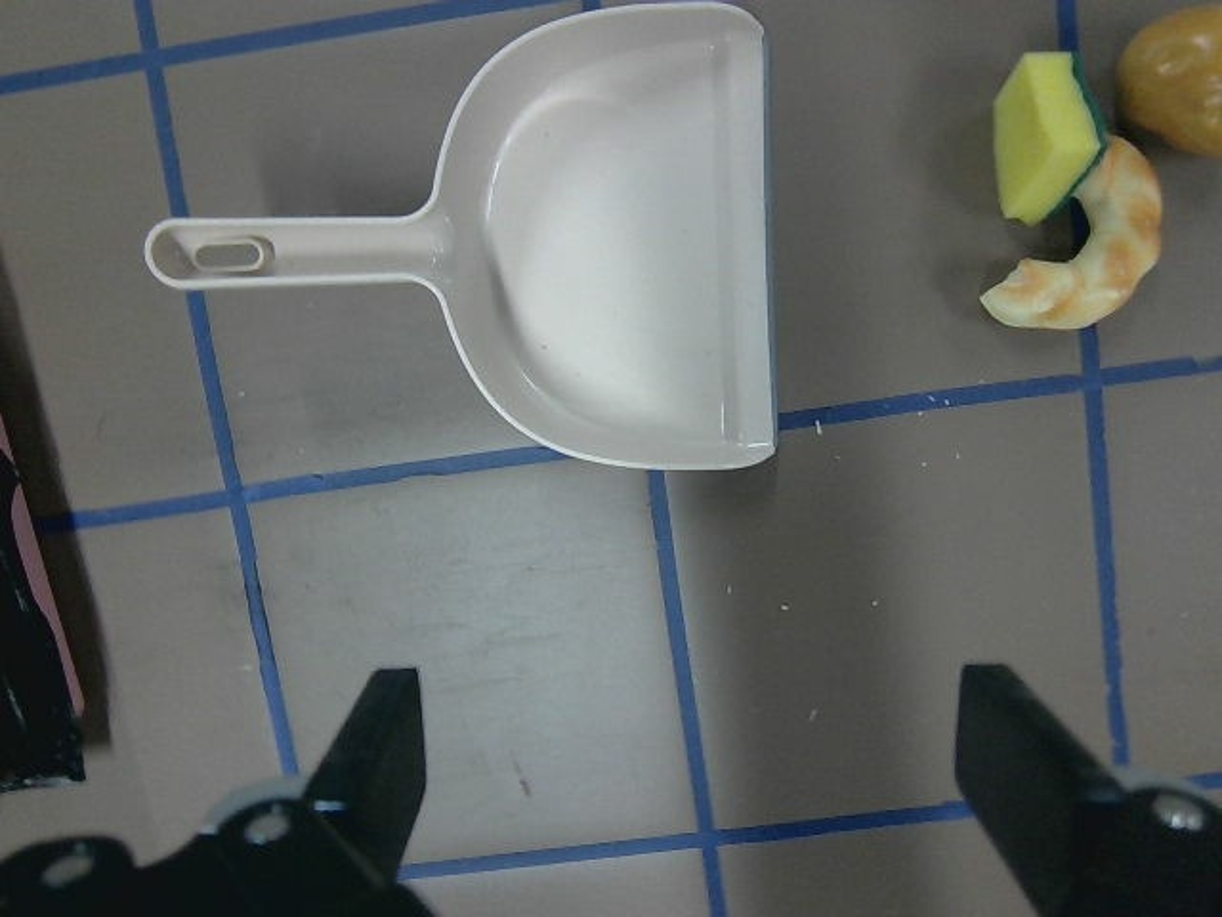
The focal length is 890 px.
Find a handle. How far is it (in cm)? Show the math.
Location: (291, 249)
Opposite edges: (145, 253), (447, 248)
Apparent size = sqrt((447 - 145)^2 + (253 - 248)^2) = 302 px
Real size: about 13.3 cm
Distance from the camera = focal length * real size / apparent size = 890 * 13.3 / 302 = 39.2 cm
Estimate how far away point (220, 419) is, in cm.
50.9
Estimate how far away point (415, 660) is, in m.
0.523
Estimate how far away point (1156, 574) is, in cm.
49.5
